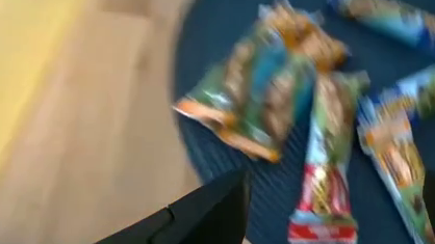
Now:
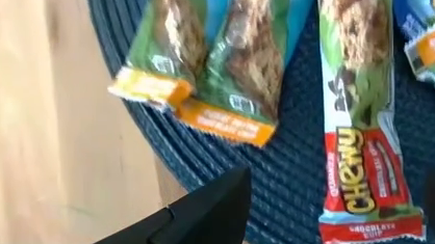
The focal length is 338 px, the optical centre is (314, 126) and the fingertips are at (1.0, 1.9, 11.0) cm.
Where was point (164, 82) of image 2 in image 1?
[217, 112]
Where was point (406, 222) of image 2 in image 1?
[346, 231]
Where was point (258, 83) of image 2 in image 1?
[275, 127]
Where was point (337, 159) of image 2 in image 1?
[313, 180]
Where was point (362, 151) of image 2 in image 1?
[329, 178]
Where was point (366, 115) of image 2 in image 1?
[334, 159]
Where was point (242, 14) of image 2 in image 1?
[275, 89]
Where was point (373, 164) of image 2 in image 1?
[333, 188]
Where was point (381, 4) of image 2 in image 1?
[351, 105]
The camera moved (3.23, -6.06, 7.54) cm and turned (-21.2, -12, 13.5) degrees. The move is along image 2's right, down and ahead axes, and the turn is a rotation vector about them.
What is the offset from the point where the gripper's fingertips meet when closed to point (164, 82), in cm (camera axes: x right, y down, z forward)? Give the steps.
In image 1: (217, 112)
Lens distortion: small
With the camera's turn undone = (217, 112) rotated by (21.2, 12, -13.5) degrees = (270, -1)
Shift in x = 270 - 164 = 106 px
Pixels from centre = 270 - 314 = -44 px
Depth = (focal length × move right - pixels from centre × move ahead) / shift = (338 × 3.23 - (-44) × 7.54) / 106 = (1091.74 - (-331.76)) / 106 = 1423.5 / 106 = 13.4 cm
Right of the camera = (x - centre x) × depth / focal length = (164 - 314) × 13.4 / 338 = -5.9 cm
Down from the camera = (y - centre y) × depth / focal length = (82 - 126) × 13.4 / 338 = -1.7 cm
Offset = (right, down, depth) - fingertips = (-5.9, -1.7, 13.4) - (1.0, 1.9, 11.0) = (-6.9, -3.6, 2.4) cm
Would the fingertips close on that exact spot? no
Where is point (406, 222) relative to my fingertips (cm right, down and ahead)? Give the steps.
In image 1: (346, 231)
Lens distortion: small
With the camera's turn undone = (346, 231) rotated by (21.2, 12, -13.5) degrees = (427, 86)
Shift in y = 86 - 222 = -136 px
Pixels from centre = 86 - 126 = -40 px
Depth = (focal length × move down - pixels from centre × move ahead) / shift = (338 × (-6.06) - (-40) × 7.54) / (-136) = (-2048.28 - (-301.6)) / (-136) = -1746.68 / (-136) = 12.8 cm
Right of the camera = (x - centre x) × depth / focal length = (406 - 314) × 12.8 / 338 = 3.5 cm
Down from the camera = (y - centre y) × depth / focal length = (222 - 126) × 12.8 / 338 = 3.6 cm
Offset = (right, down, depth) - fingertips = (3.5, 3.6, 12.8) - (1.0, 1.9, 11.0) = (2.5, 1.7, 1.8) cm
Would the fingertips close on that exact spot? no
